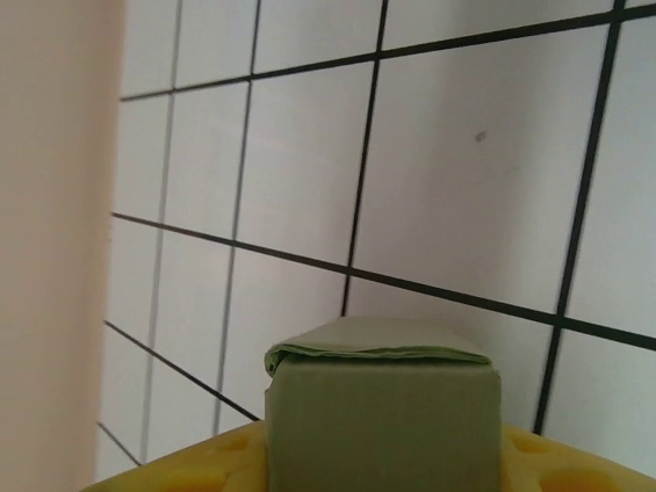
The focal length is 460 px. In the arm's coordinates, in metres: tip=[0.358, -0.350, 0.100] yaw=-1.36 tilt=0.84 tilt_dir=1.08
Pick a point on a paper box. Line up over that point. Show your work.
Paper box: pixel (383, 402)
Going straight down, the gripper lands at: (540, 385)
Error right in the picture ≈ 0.016 m (measured in the arm's xy plane; from this camera angle, the point appears left of the landing spot)
Error up in the picture ≈ 0.015 m (measured in the arm's xy plane; from this camera angle, the point appears below the landing spot)
Picture right, in the arm's axes = (cos(yaw), sin(yaw)) = (cos(-1.36), sin(-1.36)) = (0.209, -0.978)
Picture up, in the arm's axes = (-sin(yaw), cos(yaw)) = (0.978, 0.209)
Move = error right * picture right + error up * picture up = 0.016 * (0.209, -0.978) + 0.015 * (0.978, 0.209) = (0.018, -0.013) m
New position = tip + move = (0.358, -0.350) + (0.018, -0.013) = (0.376, -0.363) m
Distance to move = sqrt(0.018^2 + (-0.013)^2) = 0.022 m
Lined up already (within 0.02 m)? 0.022 >= 0.02, so no
